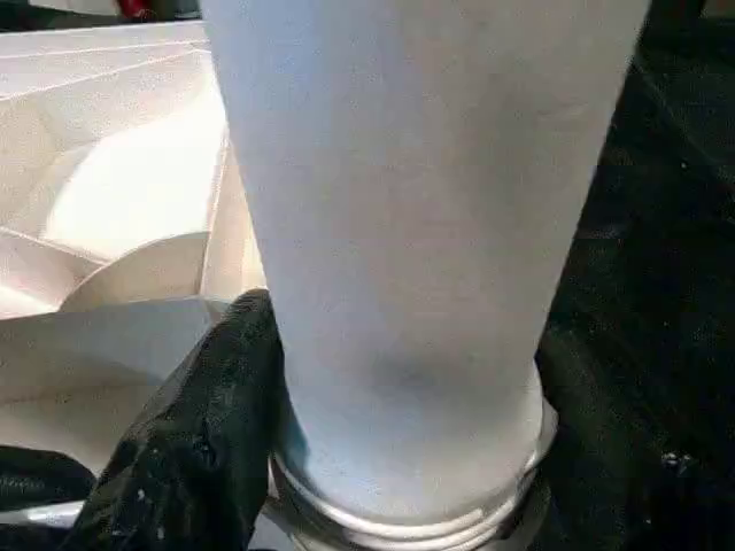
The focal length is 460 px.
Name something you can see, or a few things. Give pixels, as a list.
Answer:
- upright leg [402,230]

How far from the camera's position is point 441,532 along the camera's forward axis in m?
0.079

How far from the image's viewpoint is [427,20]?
38 millimetres

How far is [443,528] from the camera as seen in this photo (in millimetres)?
79
